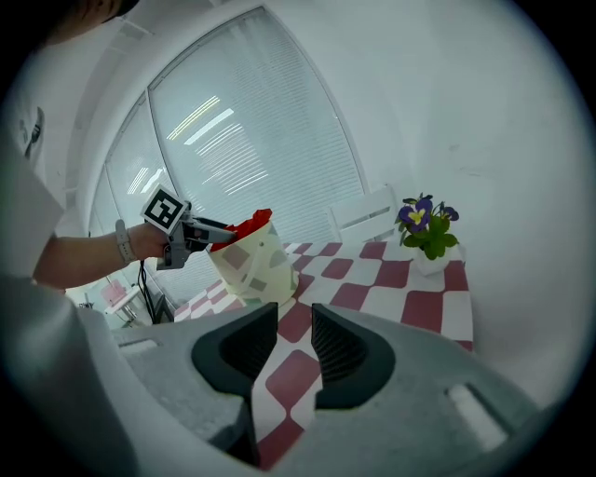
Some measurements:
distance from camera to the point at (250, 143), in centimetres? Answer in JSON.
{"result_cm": 65.4}
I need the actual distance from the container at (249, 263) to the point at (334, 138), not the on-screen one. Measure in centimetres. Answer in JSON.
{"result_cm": 69.9}
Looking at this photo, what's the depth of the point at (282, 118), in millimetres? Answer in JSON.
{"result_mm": 598}
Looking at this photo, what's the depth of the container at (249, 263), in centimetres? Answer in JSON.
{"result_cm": 27.4}
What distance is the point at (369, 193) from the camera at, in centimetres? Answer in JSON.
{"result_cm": 63.9}
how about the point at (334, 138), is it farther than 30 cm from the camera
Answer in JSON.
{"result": true}
